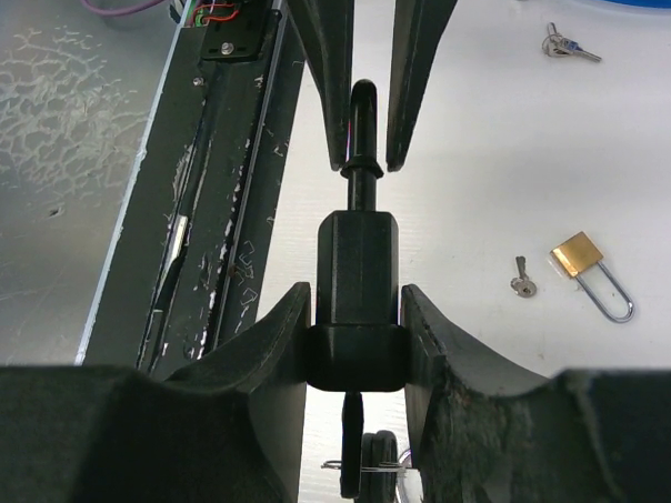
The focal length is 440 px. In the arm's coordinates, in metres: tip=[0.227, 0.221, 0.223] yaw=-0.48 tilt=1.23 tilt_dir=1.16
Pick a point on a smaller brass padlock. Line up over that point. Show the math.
Smaller brass padlock: pixel (576, 253)
Going straight down, the gripper lands at: (357, 295)
Offset right in the picture ≈ 0.133 m
Offset up in the picture ≈ 0.072 m
Picture right, in the arm's axes = (cos(yaw), sin(yaw)) = (cos(-0.48), sin(-0.48)) = (0.887, -0.462)
Picture up, in the arm's axes = (-sin(yaw), cos(yaw)) = (0.462, 0.887)
Move = offset right * picture right + offset up * picture up = 0.133 * (0.887, -0.462) + 0.072 * (0.462, 0.887) = (0.151, 0.002) m
New position = tip + move = (0.227, 0.221) + (0.151, 0.002) = (0.378, 0.223) m
Distance to move = sqrt(0.151^2 + 0.002^2) = 0.151 m
Lined up already (within 0.02 m)? 0.151 >= 0.02, so no
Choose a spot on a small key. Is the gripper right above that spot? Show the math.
Small key: pixel (524, 287)
Going straight down, the gripper lands at: (357, 295)
Offset right in the picture ≈ 0.092 m
Offset up in the picture ≈ 0.050 m
Picture right, in the arm's axes = (cos(yaw), sin(yaw)) = (cos(-0.48), sin(-0.48)) = (0.887, -0.462)
Picture up, in the arm's axes = (-sin(yaw), cos(yaw)) = (0.462, 0.887)
Move = offset right * picture right + offset up * picture up = 0.092 * (0.887, -0.462) + 0.050 * (0.462, 0.887) = (0.105, 0.002) m
New position = tip + move = (0.227, 0.221) + (0.105, 0.002) = (0.332, 0.223) m
Distance to move = sqrt(0.105^2 + 0.002^2) = 0.105 m
Lined up (within 0.02 m)? 0.105 >= 0.02, so no
